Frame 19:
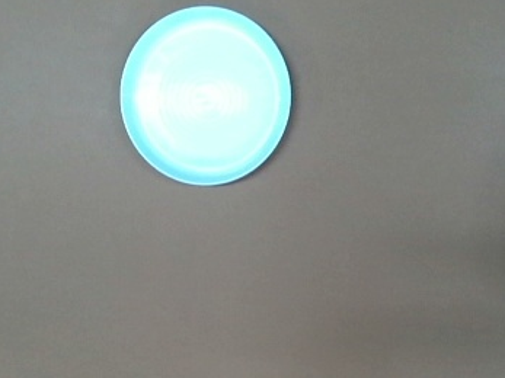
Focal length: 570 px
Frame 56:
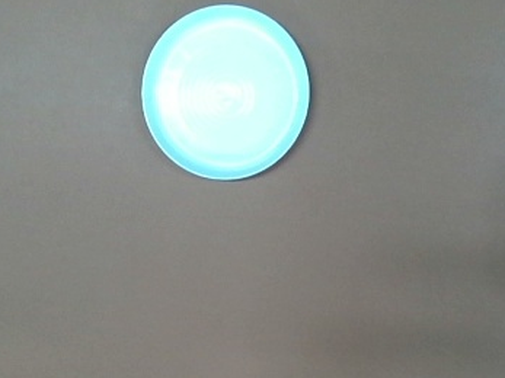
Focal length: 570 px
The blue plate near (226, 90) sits 25 inches from the camera.
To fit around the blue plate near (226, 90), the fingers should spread 7 inches.
